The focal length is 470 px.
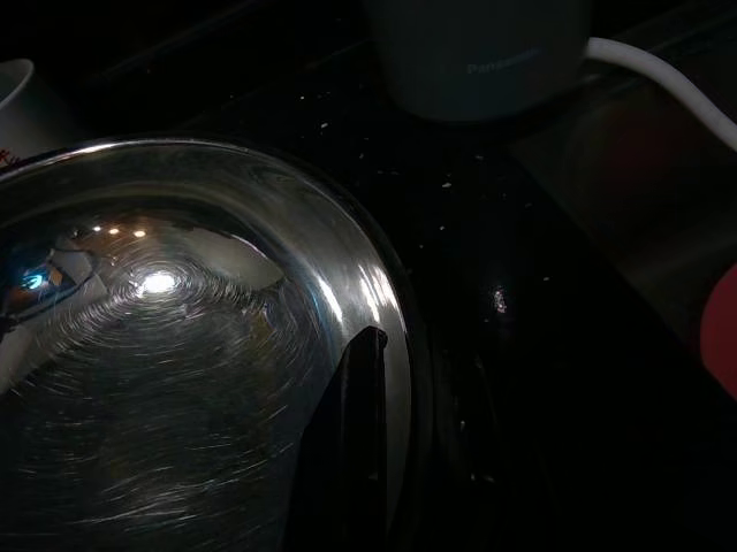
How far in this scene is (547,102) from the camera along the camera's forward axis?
278mm

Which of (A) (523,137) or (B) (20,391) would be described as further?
(A) (523,137)

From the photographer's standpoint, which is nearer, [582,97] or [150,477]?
[150,477]

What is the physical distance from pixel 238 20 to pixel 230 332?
25.3 centimetres

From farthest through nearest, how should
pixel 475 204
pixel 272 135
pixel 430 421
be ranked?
pixel 272 135, pixel 475 204, pixel 430 421

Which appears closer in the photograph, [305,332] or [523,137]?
[305,332]

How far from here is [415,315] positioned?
10.6 centimetres

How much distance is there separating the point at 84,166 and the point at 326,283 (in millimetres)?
98

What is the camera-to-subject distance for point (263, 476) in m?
0.120

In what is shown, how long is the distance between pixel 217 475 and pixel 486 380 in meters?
0.082

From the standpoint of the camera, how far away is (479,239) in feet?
0.694

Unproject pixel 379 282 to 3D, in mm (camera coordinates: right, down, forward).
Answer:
(2, 2, 119)

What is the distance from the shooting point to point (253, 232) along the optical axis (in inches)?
6.21

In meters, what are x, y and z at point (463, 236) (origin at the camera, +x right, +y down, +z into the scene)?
(0.043, -0.018, 0.216)

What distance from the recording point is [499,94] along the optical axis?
245 mm

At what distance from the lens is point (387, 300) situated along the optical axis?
115 millimetres

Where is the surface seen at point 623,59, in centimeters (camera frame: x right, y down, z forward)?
(15.1, -12.9, 27.4)

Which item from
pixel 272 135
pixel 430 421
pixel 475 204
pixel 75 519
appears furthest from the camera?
pixel 272 135

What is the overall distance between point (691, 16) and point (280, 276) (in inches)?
12.17

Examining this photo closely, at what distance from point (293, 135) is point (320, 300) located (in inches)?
7.66

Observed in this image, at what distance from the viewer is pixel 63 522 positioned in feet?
0.395

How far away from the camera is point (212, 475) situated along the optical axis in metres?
0.123

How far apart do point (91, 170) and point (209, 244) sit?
4.9cm
